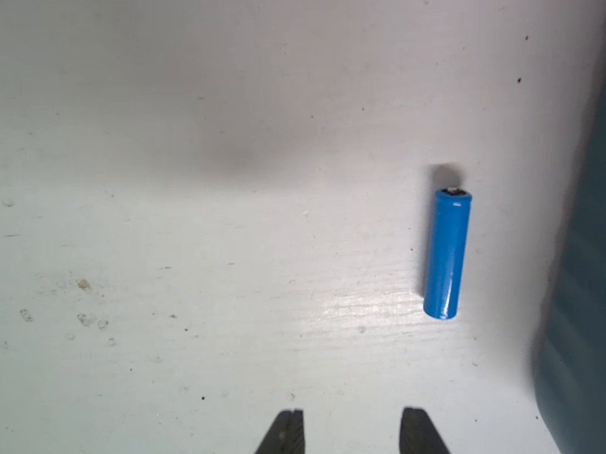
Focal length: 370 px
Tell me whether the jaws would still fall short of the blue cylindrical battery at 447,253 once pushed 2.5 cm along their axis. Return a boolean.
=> true
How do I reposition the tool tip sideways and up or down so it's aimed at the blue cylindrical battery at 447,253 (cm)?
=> 3.4 cm right; 1.2 cm up
